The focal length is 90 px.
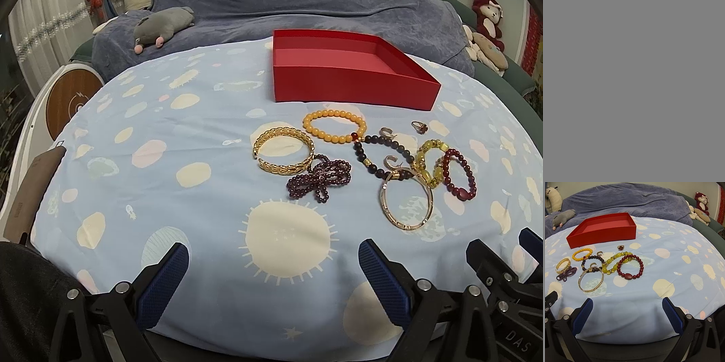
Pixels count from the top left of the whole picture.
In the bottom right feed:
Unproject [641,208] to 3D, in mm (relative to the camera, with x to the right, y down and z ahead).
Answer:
(104, -889, 959)

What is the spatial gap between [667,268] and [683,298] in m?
0.079

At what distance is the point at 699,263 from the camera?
0.719 ft

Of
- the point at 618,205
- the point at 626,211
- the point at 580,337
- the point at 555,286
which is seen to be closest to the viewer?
the point at 580,337

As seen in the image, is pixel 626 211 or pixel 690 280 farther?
pixel 626 211

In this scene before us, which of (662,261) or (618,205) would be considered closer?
(662,261)

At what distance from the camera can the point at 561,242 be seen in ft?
0.966

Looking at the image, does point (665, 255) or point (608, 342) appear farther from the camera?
point (665, 255)

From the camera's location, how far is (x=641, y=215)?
2.677 feet

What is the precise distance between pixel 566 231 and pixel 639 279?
59.1 centimetres

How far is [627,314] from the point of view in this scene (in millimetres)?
127

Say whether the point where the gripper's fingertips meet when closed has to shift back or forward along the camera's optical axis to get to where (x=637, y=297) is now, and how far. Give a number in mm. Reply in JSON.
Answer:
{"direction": "forward", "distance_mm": 21}

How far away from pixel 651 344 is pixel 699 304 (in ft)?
0.415

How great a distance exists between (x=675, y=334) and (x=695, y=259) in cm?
23.3

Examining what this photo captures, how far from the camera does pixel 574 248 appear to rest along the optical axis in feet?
0.808

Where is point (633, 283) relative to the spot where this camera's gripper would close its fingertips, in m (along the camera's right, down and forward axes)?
(0.006, -0.019, 0.041)

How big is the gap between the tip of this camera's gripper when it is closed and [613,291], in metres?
0.041

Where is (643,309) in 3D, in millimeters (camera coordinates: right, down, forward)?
(16, 63, 134)

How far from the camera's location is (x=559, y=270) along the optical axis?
18.0cm

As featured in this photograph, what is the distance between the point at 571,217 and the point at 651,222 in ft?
4.042

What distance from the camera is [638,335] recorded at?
107 mm

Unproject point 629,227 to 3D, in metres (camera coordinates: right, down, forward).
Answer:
(-0.013, -0.137, 0.237)

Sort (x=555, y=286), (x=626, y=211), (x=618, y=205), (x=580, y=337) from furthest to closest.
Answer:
(x=618, y=205)
(x=626, y=211)
(x=555, y=286)
(x=580, y=337)

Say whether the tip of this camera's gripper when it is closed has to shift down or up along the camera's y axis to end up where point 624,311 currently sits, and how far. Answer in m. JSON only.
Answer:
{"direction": "down", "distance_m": 0.024}

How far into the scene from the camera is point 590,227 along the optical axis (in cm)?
36.8

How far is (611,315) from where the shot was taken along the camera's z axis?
0.125 meters

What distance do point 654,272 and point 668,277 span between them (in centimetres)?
3.2
